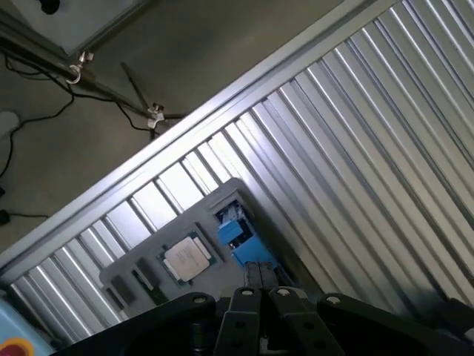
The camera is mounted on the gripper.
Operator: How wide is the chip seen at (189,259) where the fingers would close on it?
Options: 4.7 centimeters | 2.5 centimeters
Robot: 4.7 centimeters
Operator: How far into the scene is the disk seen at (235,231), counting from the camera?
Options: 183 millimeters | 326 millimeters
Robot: 183 millimeters
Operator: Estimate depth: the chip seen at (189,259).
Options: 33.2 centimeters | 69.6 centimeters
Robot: 33.2 centimeters
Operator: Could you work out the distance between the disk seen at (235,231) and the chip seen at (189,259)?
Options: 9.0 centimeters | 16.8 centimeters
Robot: 16.8 centimeters
